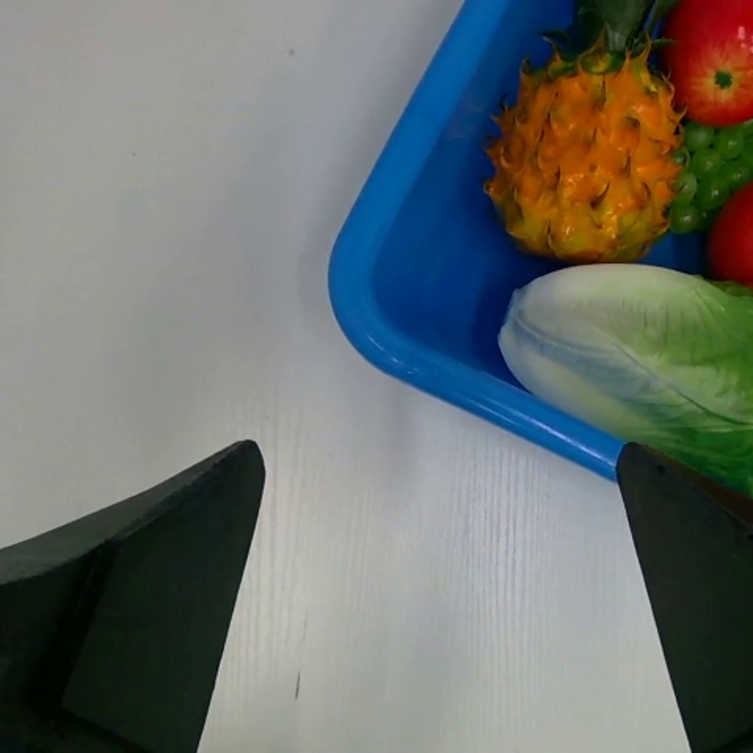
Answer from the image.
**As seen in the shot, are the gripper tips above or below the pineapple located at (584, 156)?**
below

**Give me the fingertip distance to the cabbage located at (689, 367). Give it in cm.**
about 18.2 cm

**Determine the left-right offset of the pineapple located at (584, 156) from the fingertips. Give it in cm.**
right by 6.2 cm

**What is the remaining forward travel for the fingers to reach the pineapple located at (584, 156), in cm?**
about 18.4 cm

